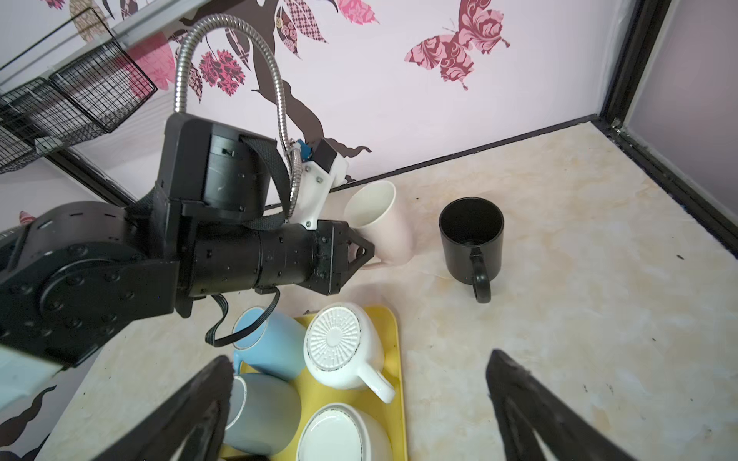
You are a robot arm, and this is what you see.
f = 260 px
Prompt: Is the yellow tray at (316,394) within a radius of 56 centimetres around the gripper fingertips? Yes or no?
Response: Yes

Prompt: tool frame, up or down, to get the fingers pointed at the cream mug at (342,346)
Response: Down

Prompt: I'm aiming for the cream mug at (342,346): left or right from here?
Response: Left

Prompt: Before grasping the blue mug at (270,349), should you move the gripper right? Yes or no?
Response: No

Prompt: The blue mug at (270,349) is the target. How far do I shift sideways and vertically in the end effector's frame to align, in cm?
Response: 11.5 centimetres to the left and 21.4 centimetres down

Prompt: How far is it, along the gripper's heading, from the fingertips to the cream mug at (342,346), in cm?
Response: 15.0 centimetres

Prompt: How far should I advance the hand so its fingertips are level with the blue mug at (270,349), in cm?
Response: 17.5 centimetres

